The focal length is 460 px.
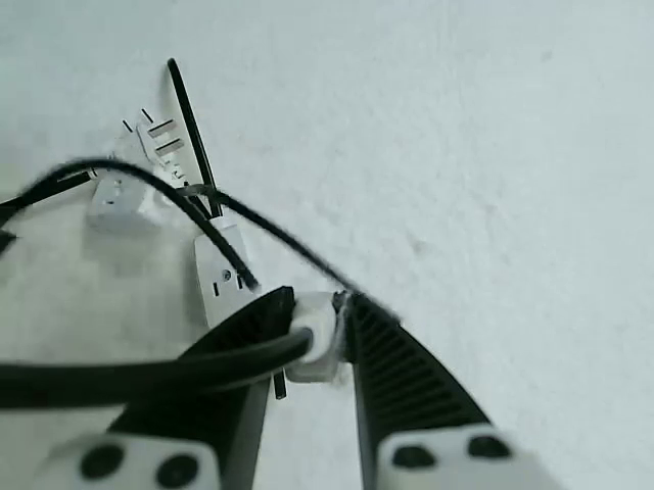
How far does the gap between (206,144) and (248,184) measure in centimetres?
3.7

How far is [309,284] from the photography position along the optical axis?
239 millimetres

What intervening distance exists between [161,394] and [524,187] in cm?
23.2

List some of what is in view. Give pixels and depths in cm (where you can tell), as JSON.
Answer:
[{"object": "socket block", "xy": [220, 266], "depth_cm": 22.1}, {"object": "thick black cord", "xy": [154, 374]}, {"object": "small white connector", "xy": [312, 341]}, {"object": "pronged white plug", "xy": [120, 197], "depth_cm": 23.8}]

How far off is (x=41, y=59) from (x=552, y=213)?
32.1cm

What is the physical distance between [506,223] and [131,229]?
0.645ft

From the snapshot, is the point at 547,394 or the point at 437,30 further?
the point at 437,30

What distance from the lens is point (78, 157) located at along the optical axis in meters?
0.268

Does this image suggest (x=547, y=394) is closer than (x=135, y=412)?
No

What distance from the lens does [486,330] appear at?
0.752 feet

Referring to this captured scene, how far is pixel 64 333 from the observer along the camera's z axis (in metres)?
0.230

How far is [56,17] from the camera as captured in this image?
30.8cm

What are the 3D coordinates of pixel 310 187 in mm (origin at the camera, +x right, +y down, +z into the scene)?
(-6, -29, 260)

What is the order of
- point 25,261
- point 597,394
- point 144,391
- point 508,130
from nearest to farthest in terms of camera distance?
point 144,391
point 597,394
point 25,261
point 508,130

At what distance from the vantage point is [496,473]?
2.82 inches

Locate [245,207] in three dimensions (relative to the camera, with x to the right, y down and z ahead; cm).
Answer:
(-4.2, -1.7, 25.5)

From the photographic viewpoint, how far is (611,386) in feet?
0.718

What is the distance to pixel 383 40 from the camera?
11.77 inches
